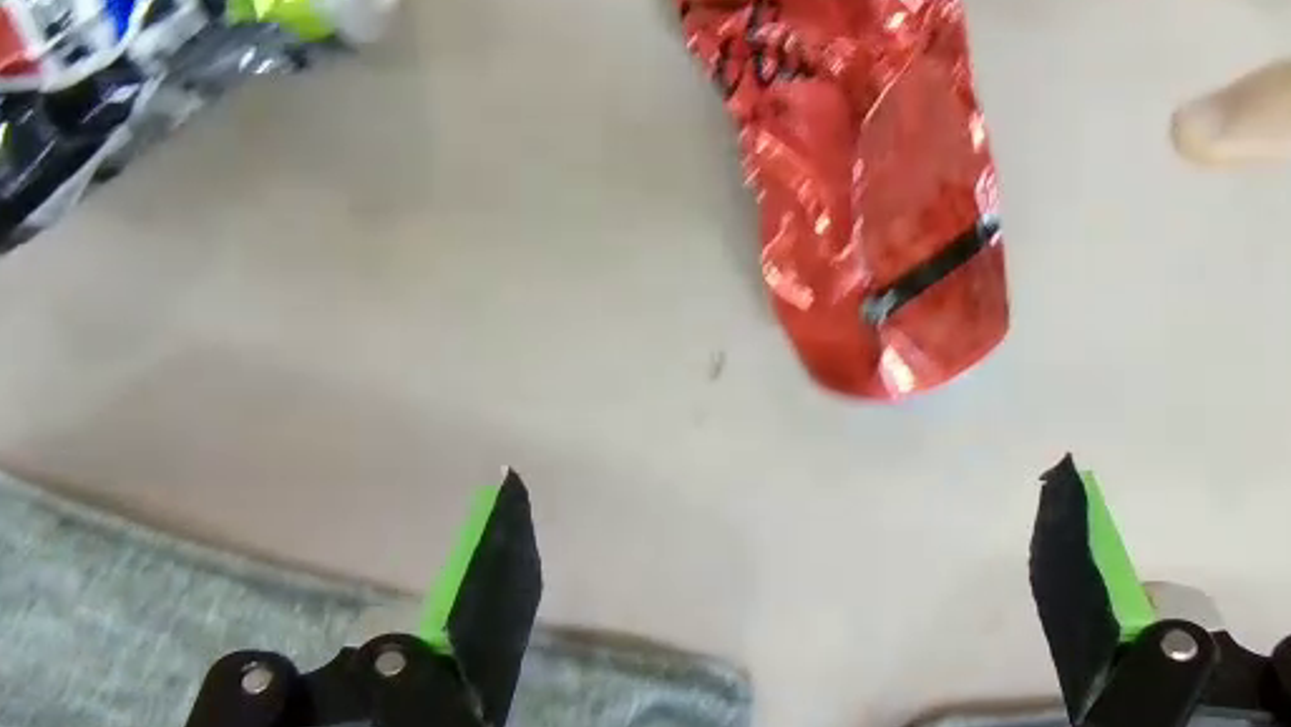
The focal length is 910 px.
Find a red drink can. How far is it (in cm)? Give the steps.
Location: (836, 104)
Endpoints: (739, 144), (971, 75)
Span in pixels = sqrt((971 - 739)^2 + (144 - 75)^2) = 242 px
Physical span: about 5.2 cm
Depth = focal length * physical span / span in pixels = 910 * 5.2 / 242 = 19.6 cm
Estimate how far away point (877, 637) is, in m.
0.29
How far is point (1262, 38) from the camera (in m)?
0.24
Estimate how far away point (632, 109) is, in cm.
21.2
